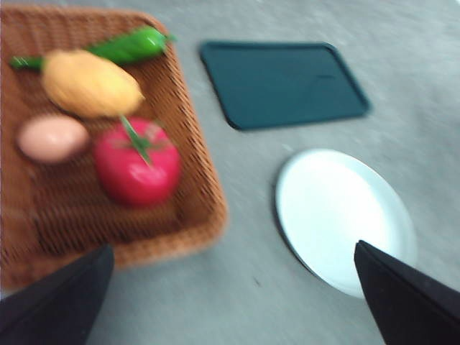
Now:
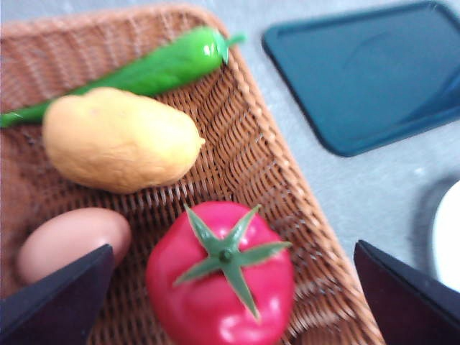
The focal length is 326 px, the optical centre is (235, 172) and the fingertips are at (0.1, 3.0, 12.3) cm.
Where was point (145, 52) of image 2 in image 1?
[113, 37]
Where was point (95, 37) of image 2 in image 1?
[81, 22]
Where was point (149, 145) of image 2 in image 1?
[106, 87]
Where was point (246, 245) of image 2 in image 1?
[153, 141]
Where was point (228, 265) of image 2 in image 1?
[141, 149]
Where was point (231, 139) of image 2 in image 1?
[161, 99]
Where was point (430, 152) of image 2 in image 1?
[299, 138]
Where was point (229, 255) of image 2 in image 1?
[143, 144]
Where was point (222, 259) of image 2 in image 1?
[139, 146]
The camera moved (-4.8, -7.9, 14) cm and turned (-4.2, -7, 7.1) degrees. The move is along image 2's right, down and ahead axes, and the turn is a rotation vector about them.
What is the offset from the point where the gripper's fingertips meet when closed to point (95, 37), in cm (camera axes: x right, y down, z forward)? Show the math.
Same point in image 1: (81, 22)
Lens distortion: small, but there's too little parallax to triangulate reliably
Depth by eye ~ 24.3 cm
Right of the camera = (x - centre x) * depth / focal length = (95 - 235) * 24.3 / 326 = -10.4 cm
Down from the camera = (y - centre y) * depth / focal length = (37 - 172) * 24.3 / 326 = -10.1 cm
Offset = (right, down, depth) - fingertips = (-10.4, -10.1, 24.3) - (0.1, 3.0, 12.3) = (-10.5, -13.1, 12.0) cm
Between the fingers? no
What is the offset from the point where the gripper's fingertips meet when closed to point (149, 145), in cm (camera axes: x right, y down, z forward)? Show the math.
Same point in image 1: (106, 87)
Lens distortion: small
Corrected for the turn = (106, 87) rotated by (4.2, 7, -7.1) degrees = (137, 79)
Shift in y = 79 - 145 = -66 px
Pixels from centre = 79 - 172 = -93 px
Depth = (focal length * move down - pixels from centre * move ahead) / shift = (326 * (-7.9) - (-93) * 14) / (-66) = (-2575.4 - (-1302)) / (-66) = -1273.4 / (-66) = 19.3 cm
Right of the camera = (x - centre x) * depth / focal length = (149 - 235) * 19.3 / 326 = -5.1 cm
Down from the camera = (y - centre y) * depth / focal length = (145 - 172) * 19.3 / 326 = -1.6 cm
Offset = (right, down, depth) - fingertips = (-5.1, -1.6, 19.3) - (0.1, 3.0, 12.3) = (-5.2, -4.6, 7.0) cm
Between the fingers? no
